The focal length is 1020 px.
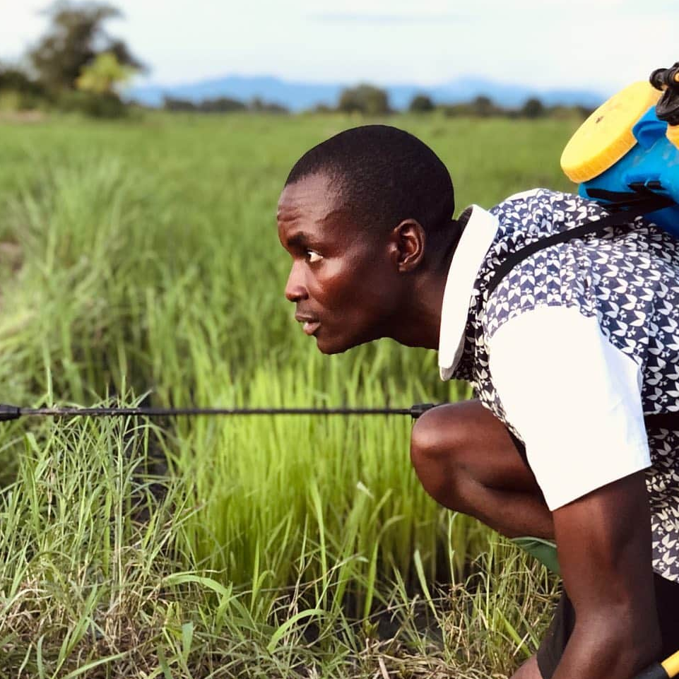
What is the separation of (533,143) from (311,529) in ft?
30.4

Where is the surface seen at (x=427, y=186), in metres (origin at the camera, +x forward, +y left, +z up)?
(1.39, -0.12, 0.21)

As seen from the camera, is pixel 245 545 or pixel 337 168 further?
pixel 245 545

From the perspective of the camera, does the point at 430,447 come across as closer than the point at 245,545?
Yes

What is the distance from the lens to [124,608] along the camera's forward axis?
163cm

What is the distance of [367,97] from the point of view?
1061 inches

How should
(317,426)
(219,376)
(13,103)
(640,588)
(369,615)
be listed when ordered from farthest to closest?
(13,103) → (219,376) → (317,426) → (369,615) → (640,588)

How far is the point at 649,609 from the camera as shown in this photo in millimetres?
1209

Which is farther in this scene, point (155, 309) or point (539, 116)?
point (539, 116)

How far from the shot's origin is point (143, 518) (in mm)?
2258

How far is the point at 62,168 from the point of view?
231 inches

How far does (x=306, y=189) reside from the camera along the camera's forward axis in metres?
1.39

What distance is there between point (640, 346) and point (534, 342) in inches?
5.6

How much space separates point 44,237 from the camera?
438cm

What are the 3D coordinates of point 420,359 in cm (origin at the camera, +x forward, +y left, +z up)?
(319, -25, -6)

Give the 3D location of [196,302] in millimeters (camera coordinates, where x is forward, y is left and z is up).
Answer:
(3488, 486, 125)

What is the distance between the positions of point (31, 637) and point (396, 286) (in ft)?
2.62

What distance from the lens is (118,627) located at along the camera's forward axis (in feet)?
5.35

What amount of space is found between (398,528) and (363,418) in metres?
0.27

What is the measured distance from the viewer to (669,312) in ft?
4.29

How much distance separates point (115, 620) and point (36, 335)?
1648 mm

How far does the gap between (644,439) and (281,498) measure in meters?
1.10

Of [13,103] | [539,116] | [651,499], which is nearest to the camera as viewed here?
[651,499]
